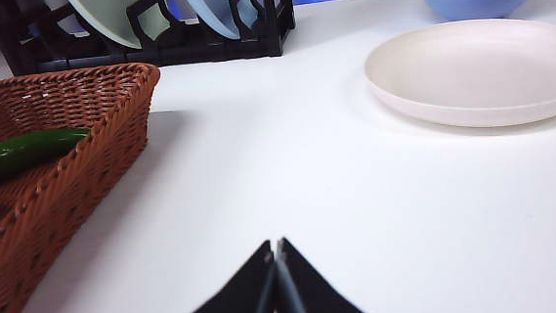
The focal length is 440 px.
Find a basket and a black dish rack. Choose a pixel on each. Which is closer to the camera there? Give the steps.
Basket: pixel (32, 213), depth ~ 25.3 cm
Black dish rack: pixel (35, 45), depth ~ 67.1 cm
Depths: 25.3 < 67.1
Closer to the camera: basket
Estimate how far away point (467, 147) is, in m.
0.34
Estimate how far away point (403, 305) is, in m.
0.23
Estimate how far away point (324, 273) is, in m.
0.26
